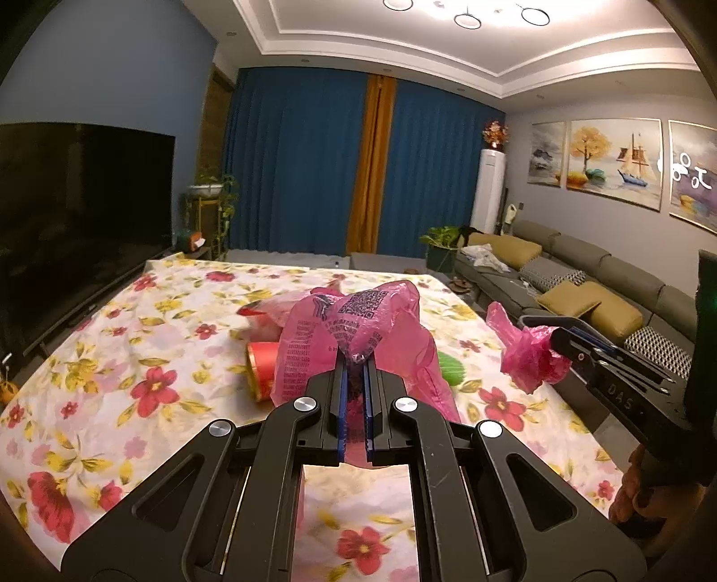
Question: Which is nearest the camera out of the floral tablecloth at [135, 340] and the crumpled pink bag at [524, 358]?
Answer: crumpled pink bag

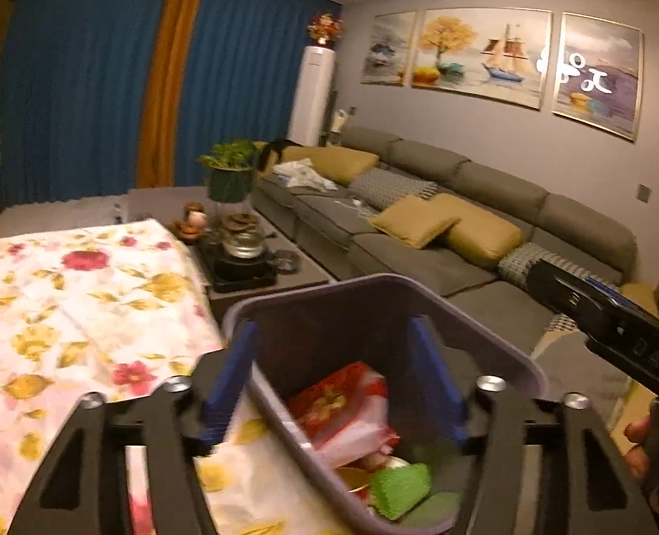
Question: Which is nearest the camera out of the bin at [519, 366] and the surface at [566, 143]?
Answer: bin at [519, 366]

